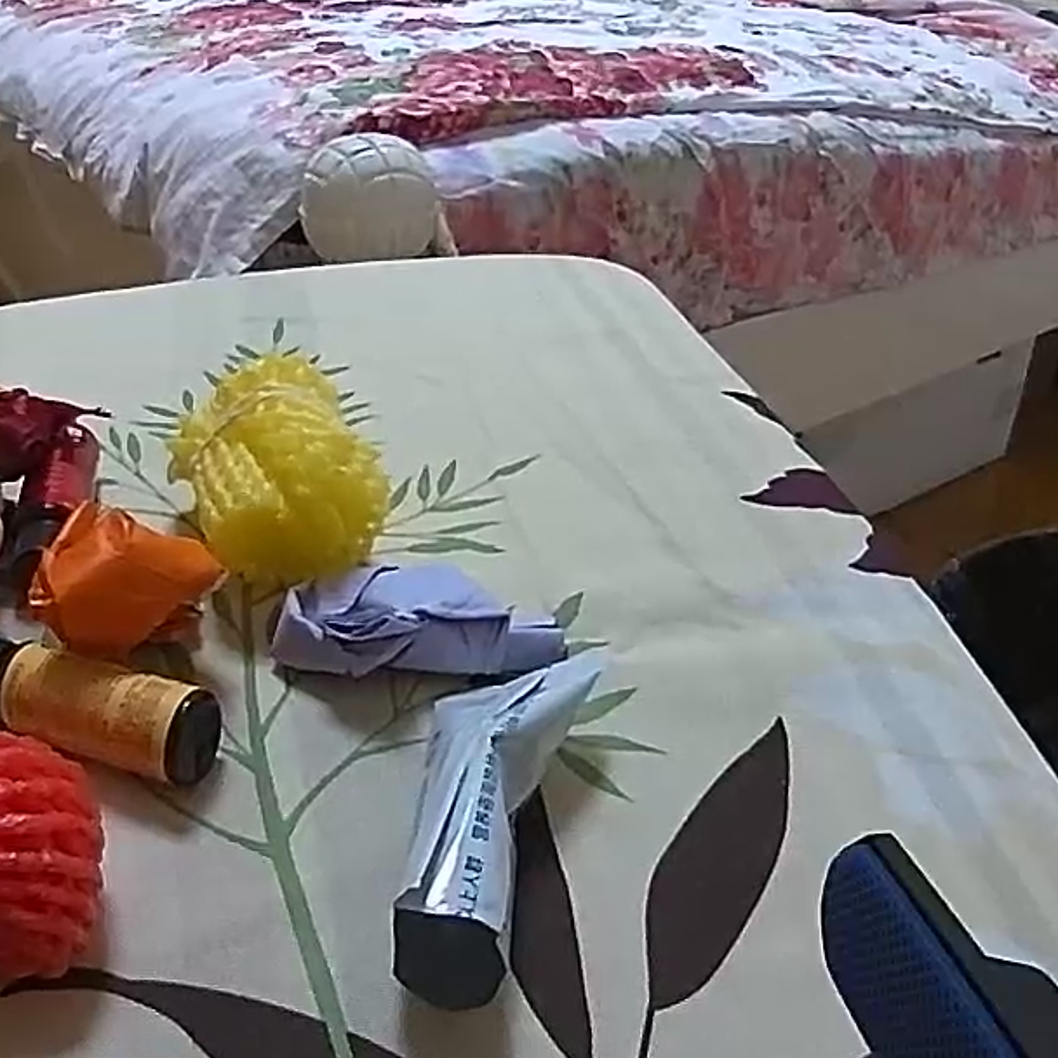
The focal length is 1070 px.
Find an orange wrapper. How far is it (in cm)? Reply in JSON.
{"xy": [115, 576], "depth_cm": 24.6}
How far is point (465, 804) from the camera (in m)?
0.20
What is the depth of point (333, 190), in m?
0.68
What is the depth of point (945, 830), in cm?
23.8
